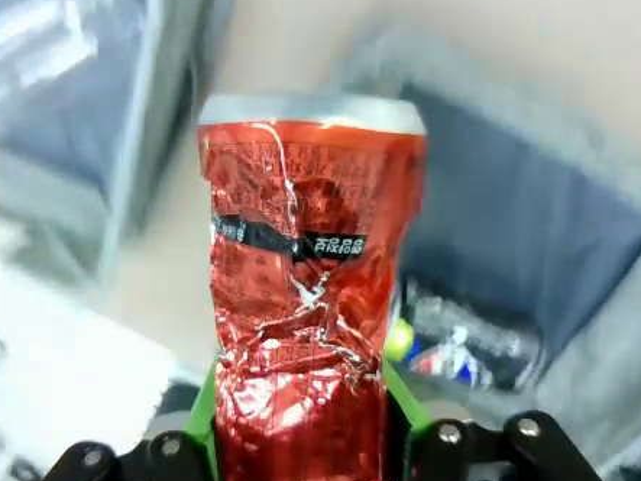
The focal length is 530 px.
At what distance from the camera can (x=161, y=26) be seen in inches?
7.77

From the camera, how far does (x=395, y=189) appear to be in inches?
4.03

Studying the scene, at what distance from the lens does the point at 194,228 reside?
35.0cm

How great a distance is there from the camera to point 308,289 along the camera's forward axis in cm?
10.2

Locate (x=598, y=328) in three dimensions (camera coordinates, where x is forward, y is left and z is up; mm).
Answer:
(343, -203, -62)

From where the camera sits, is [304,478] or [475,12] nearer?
[304,478]

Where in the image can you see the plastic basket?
[183,28]

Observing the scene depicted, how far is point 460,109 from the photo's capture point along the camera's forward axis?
0.294m

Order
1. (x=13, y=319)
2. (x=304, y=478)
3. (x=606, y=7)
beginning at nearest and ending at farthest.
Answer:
(x=304, y=478)
(x=606, y=7)
(x=13, y=319)

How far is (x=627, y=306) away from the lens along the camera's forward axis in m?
0.327

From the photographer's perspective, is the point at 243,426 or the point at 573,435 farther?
the point at 573,435

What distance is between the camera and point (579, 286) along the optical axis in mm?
336

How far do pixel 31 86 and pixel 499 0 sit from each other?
0.947 ft

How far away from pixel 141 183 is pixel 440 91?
0.176 metres

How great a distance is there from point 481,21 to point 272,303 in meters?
0.242

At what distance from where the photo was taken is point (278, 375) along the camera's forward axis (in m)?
0.105

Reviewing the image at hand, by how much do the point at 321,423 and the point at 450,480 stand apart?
0.030 meters

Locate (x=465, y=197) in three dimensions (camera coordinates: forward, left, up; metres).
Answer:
(0.319, -0.090, 0.027)
